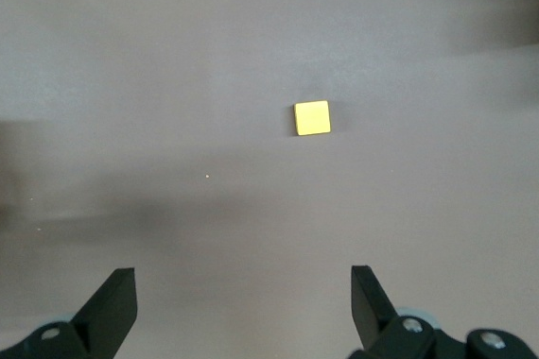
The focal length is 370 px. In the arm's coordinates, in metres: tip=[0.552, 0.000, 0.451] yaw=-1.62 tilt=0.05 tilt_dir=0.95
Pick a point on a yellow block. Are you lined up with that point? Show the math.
Yellow block: at (313, 120)
Spot straight below the gripper: (271, 152)
Error right in the picture ≈ 0.067 m
Error up in the picture ≈ 0.053 m
Picture right, in the arm's axes = (cos(yaw), sin(yaw)) = (cos(-1.62), sin(-1.62)) = (-0.049, -0.999)
Picture up, in the arm's axes = (-sin(yaw), cos(yaw)) = (0.999, -0.049)
Move = error right × picture right + error up × picture up = 0.067 × (-0.049, -0.999) + 0.053 × (0.999, -0.049) = (0.050, -0.070) m
Target = tip + move = (0.552, 0.000) + (0.050, -0.070) = (0.602, -0.070) m
Length of the move = √(0.050² + (-0.070)²) = 0.086 m
Lined up (within 0.02 m)? 0.086 ≥ 0.02, so no
